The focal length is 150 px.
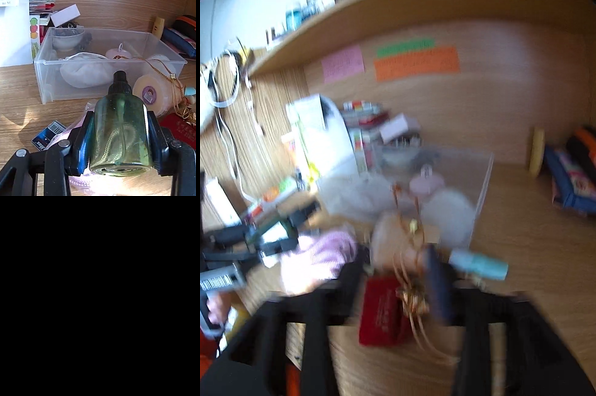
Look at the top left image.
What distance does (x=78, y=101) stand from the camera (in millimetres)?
246

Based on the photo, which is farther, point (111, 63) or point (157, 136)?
point (111, 63)

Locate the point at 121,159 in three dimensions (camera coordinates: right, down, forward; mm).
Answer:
(12, 34, 76)

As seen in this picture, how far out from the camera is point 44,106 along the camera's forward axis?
0.757 ft

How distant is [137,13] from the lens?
1.423ft

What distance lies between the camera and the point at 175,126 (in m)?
0.194

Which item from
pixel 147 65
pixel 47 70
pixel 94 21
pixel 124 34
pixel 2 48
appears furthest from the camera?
pixel 94 21

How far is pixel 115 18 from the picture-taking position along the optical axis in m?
0.429

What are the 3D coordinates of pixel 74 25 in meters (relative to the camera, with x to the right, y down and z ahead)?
(-0.068, -0.190, 0.360)

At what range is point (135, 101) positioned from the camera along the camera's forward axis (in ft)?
0.336

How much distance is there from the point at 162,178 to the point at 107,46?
0.310 metres

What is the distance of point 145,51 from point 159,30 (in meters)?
0.152

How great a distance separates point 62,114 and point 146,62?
153 mm

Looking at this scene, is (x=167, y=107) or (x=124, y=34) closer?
(x=167, y=107)

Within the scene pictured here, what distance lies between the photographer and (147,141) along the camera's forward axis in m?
0.088

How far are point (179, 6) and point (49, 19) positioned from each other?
0.488 m

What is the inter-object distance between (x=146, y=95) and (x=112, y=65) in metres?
0.067

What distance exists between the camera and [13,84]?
10.34 inches

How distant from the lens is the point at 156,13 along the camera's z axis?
445 mm

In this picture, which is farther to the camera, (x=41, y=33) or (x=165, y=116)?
(x=41, y=33)

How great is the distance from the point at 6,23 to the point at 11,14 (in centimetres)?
2.3

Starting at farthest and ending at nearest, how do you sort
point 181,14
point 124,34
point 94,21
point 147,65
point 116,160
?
point 181,14, point 94,21, point 124,34, point 147,65, point 116,160

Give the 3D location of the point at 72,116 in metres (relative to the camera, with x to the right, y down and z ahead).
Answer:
(-0.039, 0.028, 0.223)
